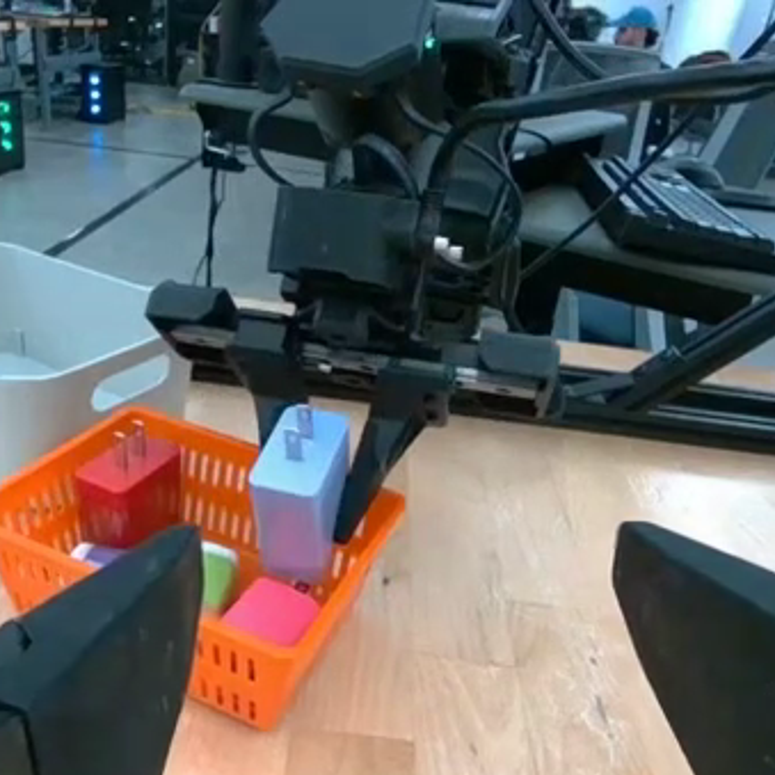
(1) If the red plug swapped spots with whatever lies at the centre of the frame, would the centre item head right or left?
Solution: Left
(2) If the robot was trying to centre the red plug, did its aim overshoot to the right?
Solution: Yes
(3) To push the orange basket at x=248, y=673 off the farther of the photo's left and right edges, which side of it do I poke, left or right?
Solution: Left
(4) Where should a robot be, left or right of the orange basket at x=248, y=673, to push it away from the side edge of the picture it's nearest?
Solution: Left
